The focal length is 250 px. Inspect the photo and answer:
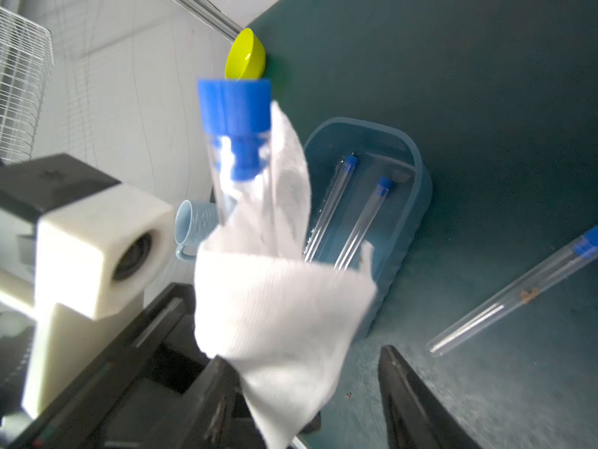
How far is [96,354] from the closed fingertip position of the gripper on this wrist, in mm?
83

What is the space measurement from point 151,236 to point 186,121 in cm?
64.2

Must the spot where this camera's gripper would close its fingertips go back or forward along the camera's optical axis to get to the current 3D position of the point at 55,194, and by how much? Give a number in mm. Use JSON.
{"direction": "back", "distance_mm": 22}

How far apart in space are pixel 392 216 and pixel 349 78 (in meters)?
0.215

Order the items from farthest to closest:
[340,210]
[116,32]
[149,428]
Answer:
[116,32] → [340,210] → [149,428]

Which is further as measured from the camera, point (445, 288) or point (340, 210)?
point (340, 210)

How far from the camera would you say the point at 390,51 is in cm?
33.0

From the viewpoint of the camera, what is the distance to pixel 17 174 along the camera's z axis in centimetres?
7.4

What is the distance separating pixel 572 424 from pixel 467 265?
117 mm

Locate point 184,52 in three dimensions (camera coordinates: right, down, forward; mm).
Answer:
(-279, -392, 609)

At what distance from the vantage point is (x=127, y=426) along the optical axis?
91 mm

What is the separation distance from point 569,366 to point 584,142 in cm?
15.7

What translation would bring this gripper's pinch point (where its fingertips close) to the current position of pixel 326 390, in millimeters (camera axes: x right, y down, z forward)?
(9, 8, -2)

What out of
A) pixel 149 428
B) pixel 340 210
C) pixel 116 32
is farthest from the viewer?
pixel 116 32

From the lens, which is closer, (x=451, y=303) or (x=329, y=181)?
(x=451, y=303)

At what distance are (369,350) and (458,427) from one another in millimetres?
247

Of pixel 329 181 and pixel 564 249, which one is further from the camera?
pixel 329 181

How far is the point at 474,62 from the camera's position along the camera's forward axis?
255 millimetres

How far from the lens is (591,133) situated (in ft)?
0.619

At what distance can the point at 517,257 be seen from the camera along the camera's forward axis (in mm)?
210

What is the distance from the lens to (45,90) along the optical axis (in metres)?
0.465

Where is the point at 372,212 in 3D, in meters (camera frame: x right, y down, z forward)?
(0.091, -0.014, 0.311)

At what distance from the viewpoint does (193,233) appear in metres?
0.515

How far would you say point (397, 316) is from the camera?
0.896 ft

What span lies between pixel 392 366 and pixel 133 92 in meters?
0.691

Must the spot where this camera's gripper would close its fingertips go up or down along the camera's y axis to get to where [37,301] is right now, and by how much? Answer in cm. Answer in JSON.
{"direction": "up", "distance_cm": 2.7}

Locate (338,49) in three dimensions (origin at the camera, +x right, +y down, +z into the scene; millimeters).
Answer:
(63, -264, 401)
